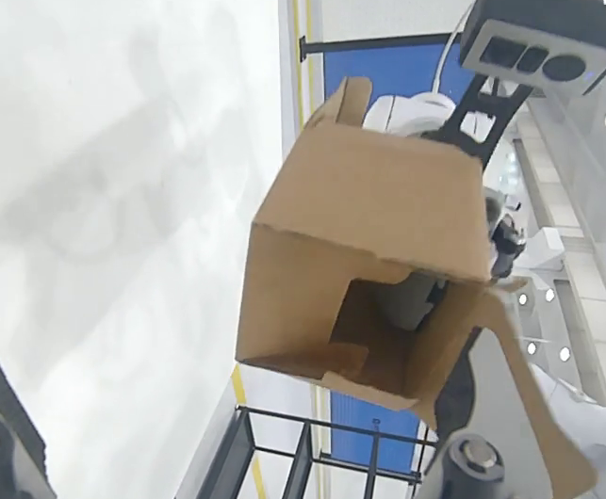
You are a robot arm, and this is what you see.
Relative to the camera, the spot at pixel [575, 23] sits at a depth of 9 inches.
From where the picture was taken, the spot at pixel [41, 310] is about 9 inches away.
Looking at the carton seen at [361, 249] and the spot at pixel [403, 309], the camera sits closer to the carton seen at [361, 249].
